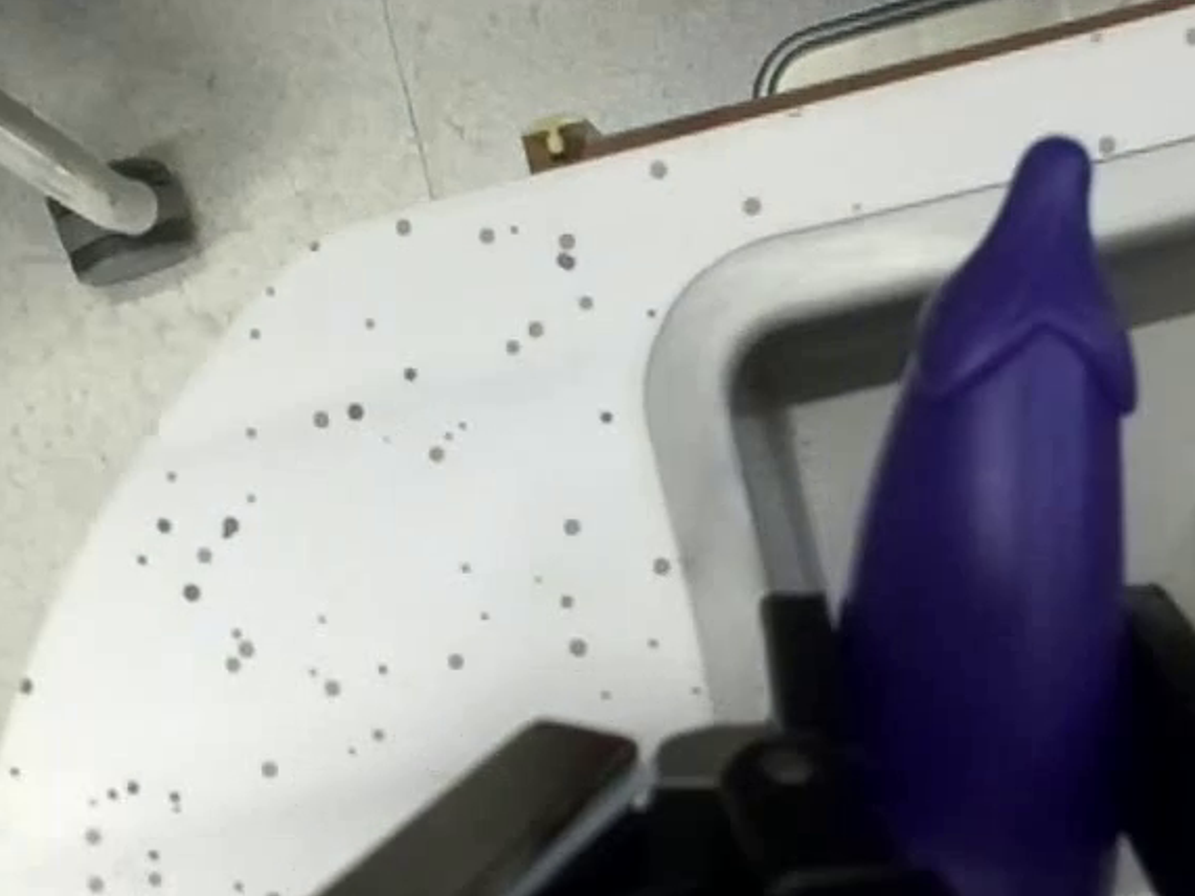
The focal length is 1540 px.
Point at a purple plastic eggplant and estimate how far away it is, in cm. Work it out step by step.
Location: (993, 583)
Edge pixels: (854, 559), (1122, 564)
Apparent size = √((1122 - 854)² + (564 - 559)²) = 268 px
Physical size ≈ 2.6 cm
Distance = focal length × physical size / apparent size = 1540 × 2.6 / 268 = 14.9 cm
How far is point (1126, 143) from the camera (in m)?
0.260
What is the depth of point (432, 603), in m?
0.273
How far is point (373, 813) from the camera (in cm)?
27.7
